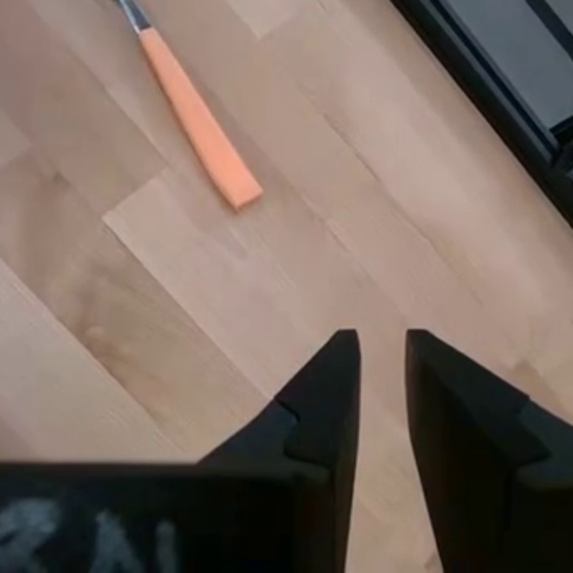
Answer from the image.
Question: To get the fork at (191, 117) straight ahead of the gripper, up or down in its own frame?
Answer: In the gripper's frame, pointing straight at the fork at (191, 117) requires the gripper to move up.

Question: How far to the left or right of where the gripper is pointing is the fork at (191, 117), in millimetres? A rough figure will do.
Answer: The left/right gap between the gripper fingers and the fork at (191, 117) measures 85 mm left.

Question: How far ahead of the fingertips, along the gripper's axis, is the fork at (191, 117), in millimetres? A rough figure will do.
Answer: The fork at (191, 117) lies ahead of the gripper tips, along the gripper axis, by 205 mm.

